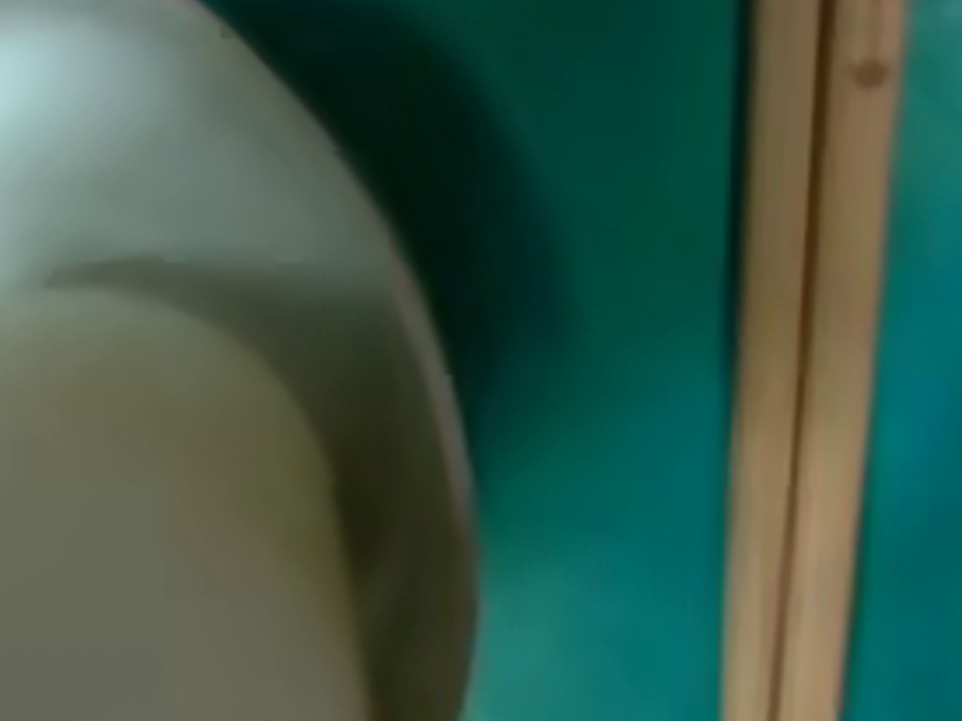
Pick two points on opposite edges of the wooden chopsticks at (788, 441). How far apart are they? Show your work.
True size ≈ 1.5 cm
Endpoints: (734, 439), (866, 445)
Size in the image = sqrt((866 - 734)^2 + (445 - 439)^2) = 132 px
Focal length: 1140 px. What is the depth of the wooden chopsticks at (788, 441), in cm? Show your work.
Depth = focal length * true size / size in the image = 1140 * 1.5 / 132 = 13.0 cm
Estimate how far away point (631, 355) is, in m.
0.135
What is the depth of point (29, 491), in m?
0.090
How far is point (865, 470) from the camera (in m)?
0.133
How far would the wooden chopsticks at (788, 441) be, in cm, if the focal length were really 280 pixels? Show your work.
Depth = focal length * true size / size in the image = 280 * 1.5 / 132 = 3.2 cm
